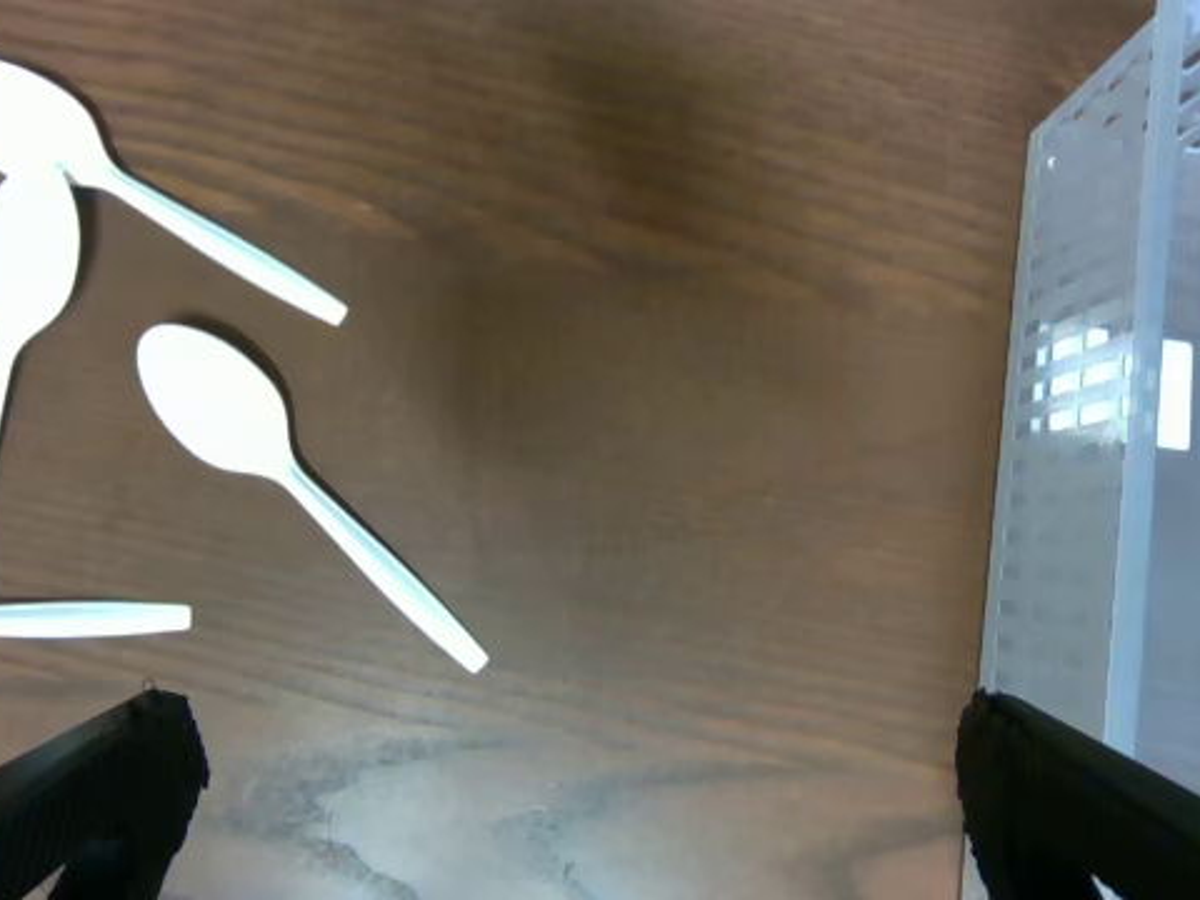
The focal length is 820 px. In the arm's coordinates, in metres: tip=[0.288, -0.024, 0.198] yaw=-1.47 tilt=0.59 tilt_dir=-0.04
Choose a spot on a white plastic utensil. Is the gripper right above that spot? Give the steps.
White plastic utensil: at (26, 238)
Where the gripper would land: (512, 614)
Offset right in the picture: about -0.180 m
Offset up in the picture: about 0.135 m
Picture right, in the arm's axes = (cos(yaw), sin(yaw)) = (cos(-1.47), sin(-1.47)) = (0.101, -0.995)
Picture up, in the arm's axes = (-sin(yaw), cos(yaw)) = (0.995, 0.101)
Move = offset right * picture right + offset up * picture up = -0.180 * (0.101, -0.995) + 0.135 * (0.995, 0.101) = (0.116, 0.193) m
Goal = tip + move = (0.288, -0.024) + (0.116, 0.193) = (0.404, 0.169) m
Length of the move = sqrt(0.116^2 + 0.193^2) = 0.225 m
Lined up (within 0.02 m)? 0.225 >= 0.02, so no
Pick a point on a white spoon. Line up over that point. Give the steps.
White spoon: at (216, 398)
Where the gripper would land: (512, 614)
Offset right in the picture: about -0.110 m
Offset up in the picture: about 0.077 m
Picture right, in the arm's axes = (cos(yaw), sin(yaw)) = (cos(-1.47), sin(-1.47)) = (0.101, -0.995)
Picture up, in the arm's axes = (-sin(yaw), cos(yaw)) = (0.995, 0.101)
Move = offset right * picture right + offset up * picture up = -0.110 * (0.101, -0.995) + 0.077 * (0.995, 0.101) = (0.066, 0.117) m
Goal = tip + move = (0.288, -0.024) + (0.066, 0.117) = (0.354, 0.093) m
Length of the move = sqrt(0.066^2 + 0.117^2) = 0.134 m
Lined up before the move (within 0.02 m)? 0.134 >= 0.02, so no
